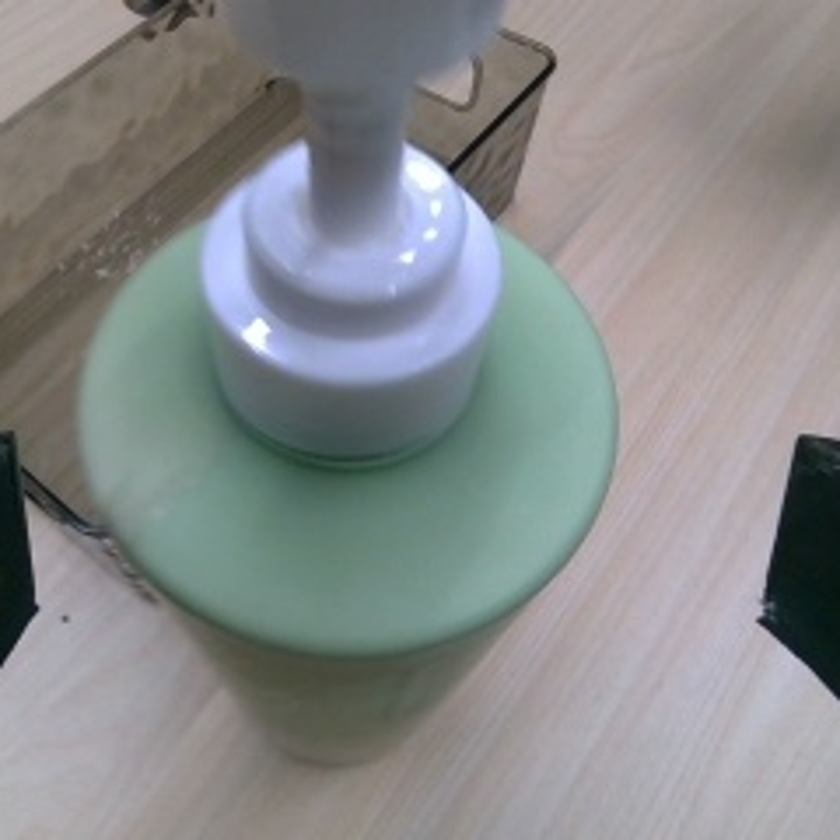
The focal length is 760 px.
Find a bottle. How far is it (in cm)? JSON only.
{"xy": [348, 407], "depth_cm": 8.5}
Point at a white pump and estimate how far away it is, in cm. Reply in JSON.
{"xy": [351, 271], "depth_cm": 7.6}
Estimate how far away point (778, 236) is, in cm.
36.1
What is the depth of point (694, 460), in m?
0.30
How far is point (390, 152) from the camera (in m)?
0.07
